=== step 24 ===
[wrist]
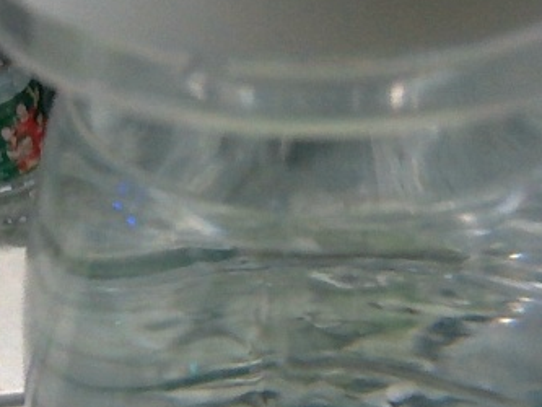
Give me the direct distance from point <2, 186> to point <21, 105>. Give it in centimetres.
The distance is about 5.7 cm.
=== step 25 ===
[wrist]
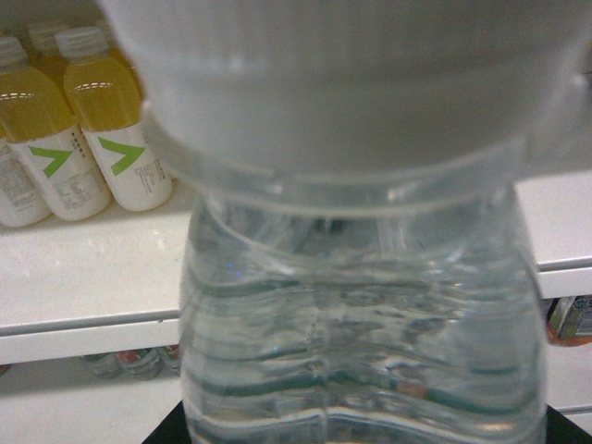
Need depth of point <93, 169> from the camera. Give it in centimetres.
40.2 cm from the camera.
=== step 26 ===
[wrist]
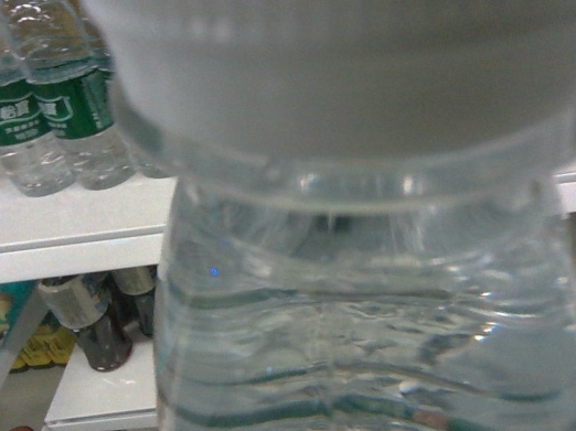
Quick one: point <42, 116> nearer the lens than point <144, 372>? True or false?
true
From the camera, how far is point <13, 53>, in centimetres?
About 39.9 cm from the camera.
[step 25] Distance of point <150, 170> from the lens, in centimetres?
Looks like 39.8 cm.
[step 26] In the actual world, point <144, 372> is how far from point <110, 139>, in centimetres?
About 35.8 cm.
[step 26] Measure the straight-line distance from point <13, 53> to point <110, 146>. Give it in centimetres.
11.0 cm or so.
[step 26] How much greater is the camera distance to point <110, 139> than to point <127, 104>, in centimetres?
About 7.0 cm.
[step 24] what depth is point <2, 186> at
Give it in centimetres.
Depth: 39.3 cm.
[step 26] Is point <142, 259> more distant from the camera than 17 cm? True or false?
true
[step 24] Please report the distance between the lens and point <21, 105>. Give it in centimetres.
36.7 cm, roughly.
